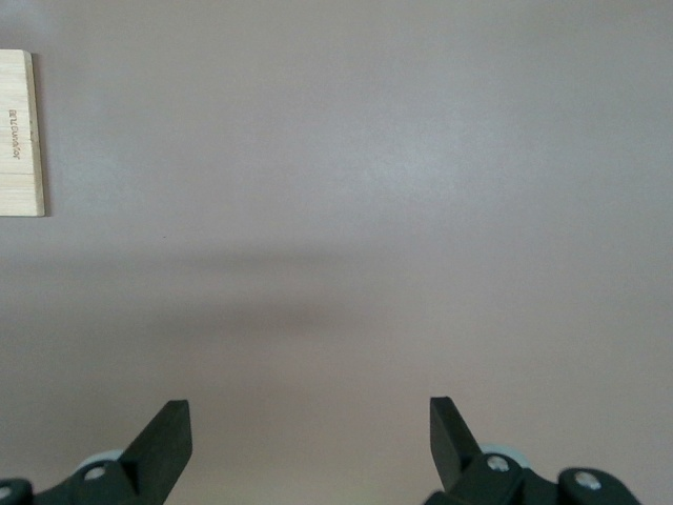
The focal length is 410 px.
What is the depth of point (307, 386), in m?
0.66
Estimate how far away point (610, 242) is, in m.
0.61
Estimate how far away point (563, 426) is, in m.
0.65
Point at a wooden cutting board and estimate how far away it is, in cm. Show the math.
Position in the image: (22, 199)
Opposite edges: (22, 51), (22, 215)
Span in pixels = 215 - 51 = 164 px
Physical span ≈ 23.3 cm
Depth = focal length · physical span / span in pixels = 410 · 23.3 / 164 = 58.2 cm
